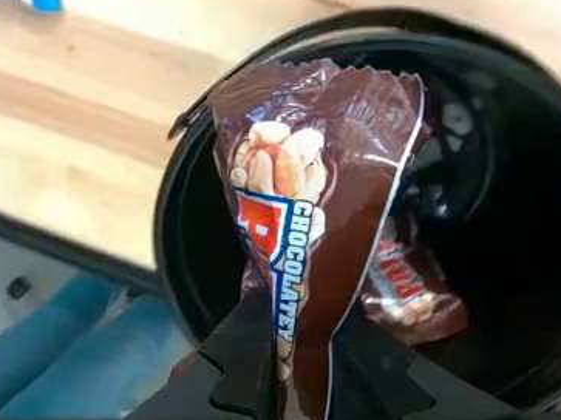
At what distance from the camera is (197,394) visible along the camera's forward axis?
62 millimetres

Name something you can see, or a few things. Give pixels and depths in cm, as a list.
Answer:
- dark brown wrapped candy bar (302, 221): 8.6 cm

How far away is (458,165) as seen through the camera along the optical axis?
0.25 m

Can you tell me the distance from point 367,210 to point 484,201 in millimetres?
183

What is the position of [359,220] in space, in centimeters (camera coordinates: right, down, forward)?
(1.3, 0.2, 8.7)

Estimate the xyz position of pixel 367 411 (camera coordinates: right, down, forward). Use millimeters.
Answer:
(12, 27, 67)

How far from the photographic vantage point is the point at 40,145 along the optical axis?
0.981ft

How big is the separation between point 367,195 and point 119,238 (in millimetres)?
259

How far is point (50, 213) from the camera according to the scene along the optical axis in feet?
1.05

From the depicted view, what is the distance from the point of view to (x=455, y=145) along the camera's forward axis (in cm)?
24.7

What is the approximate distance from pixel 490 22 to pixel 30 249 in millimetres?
302

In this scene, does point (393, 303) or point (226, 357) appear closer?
point (226, 357)

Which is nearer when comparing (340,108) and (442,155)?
(340,108)

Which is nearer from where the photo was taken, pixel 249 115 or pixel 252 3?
pixel 249 115

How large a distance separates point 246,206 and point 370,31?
0.07 m

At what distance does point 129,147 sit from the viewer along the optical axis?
28.9 cm

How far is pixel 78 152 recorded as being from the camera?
0.972ft

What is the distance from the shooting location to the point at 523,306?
19.1 centimetres
